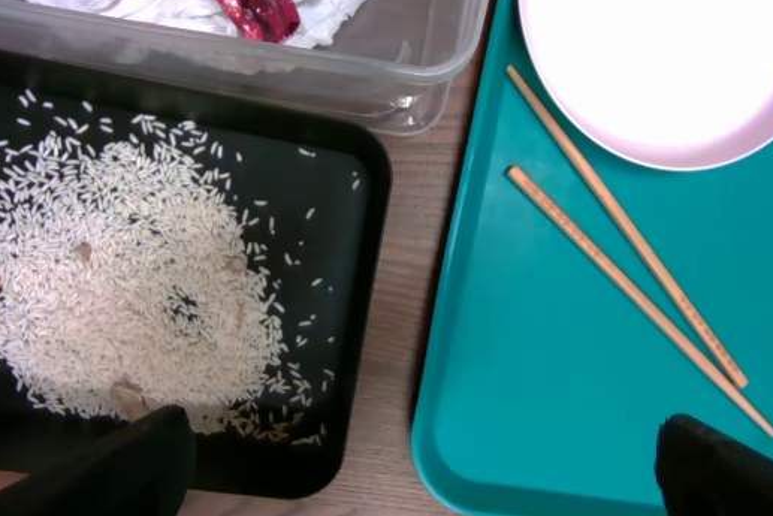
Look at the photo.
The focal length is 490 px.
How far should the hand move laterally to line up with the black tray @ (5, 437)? Left by 21.8 centimeters
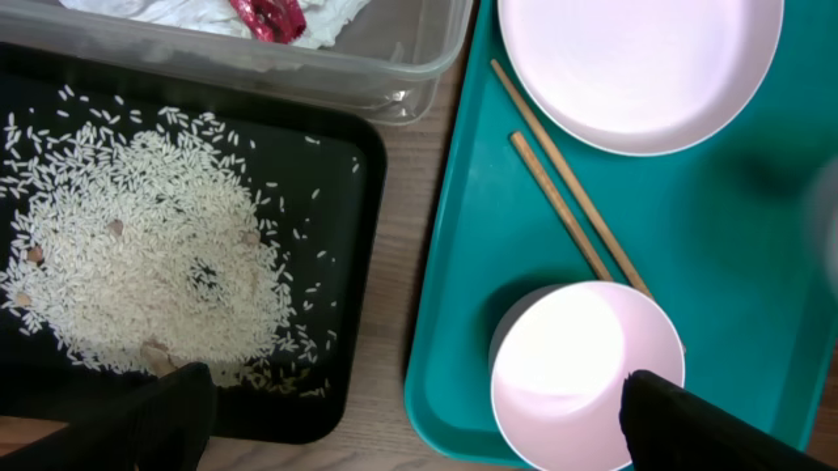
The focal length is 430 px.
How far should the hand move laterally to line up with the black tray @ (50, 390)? Left by 21.7 centimeters
